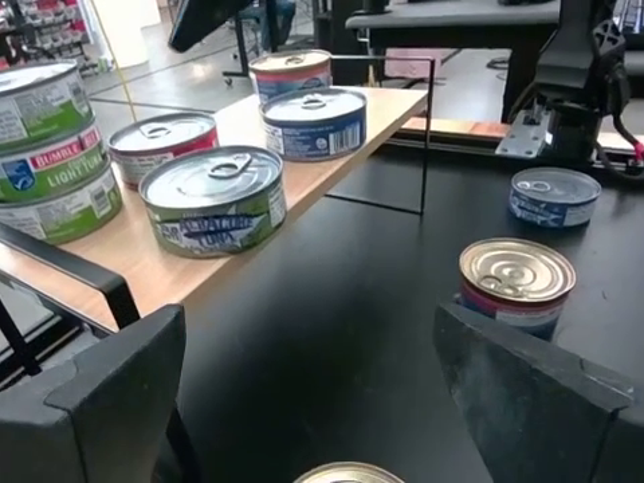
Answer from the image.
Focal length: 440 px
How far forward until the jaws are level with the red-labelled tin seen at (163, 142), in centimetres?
~23.2 cm

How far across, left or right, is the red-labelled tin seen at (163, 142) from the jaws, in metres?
left 0.092 m

